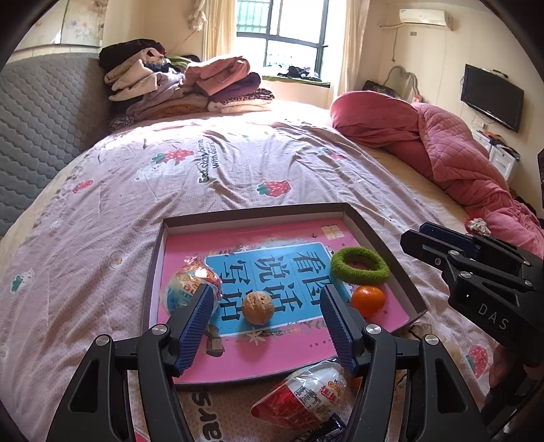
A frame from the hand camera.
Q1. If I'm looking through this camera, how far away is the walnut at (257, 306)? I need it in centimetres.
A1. 19

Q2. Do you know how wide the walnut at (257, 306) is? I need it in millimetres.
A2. 31

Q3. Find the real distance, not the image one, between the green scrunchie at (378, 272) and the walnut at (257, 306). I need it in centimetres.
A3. 15

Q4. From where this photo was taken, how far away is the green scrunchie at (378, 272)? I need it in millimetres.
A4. 223

